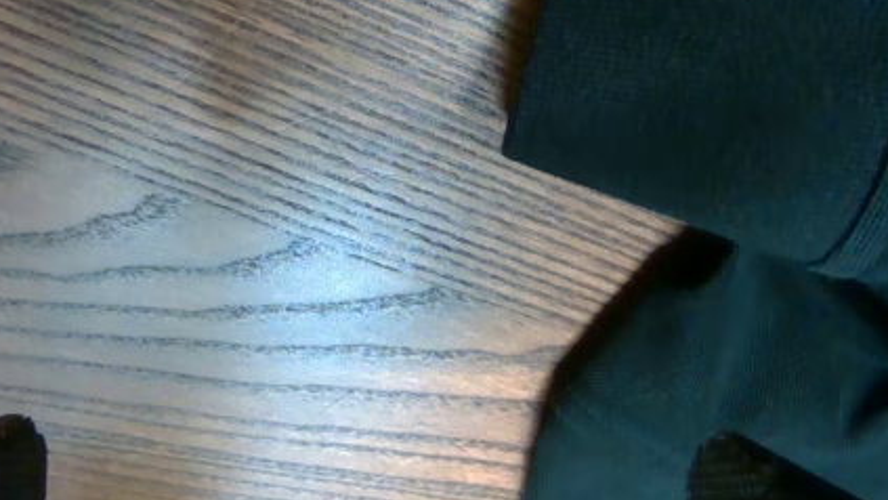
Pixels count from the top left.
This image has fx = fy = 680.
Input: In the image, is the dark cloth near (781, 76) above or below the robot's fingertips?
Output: above
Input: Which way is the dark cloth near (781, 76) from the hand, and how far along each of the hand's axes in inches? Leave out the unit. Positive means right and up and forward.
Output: 2.7, 1.7, 1.6
